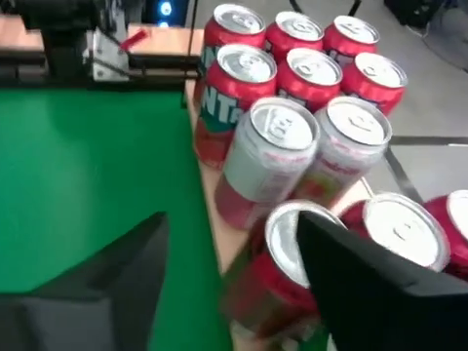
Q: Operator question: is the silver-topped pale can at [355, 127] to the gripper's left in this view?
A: No.
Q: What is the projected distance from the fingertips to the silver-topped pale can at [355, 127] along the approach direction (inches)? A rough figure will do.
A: 6 inches.
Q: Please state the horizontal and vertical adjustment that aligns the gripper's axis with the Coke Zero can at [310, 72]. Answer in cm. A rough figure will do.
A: 8 centimetres to the right / 4 centimetres up.
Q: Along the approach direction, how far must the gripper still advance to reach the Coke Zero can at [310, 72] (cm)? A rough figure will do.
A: 20 centimetres.
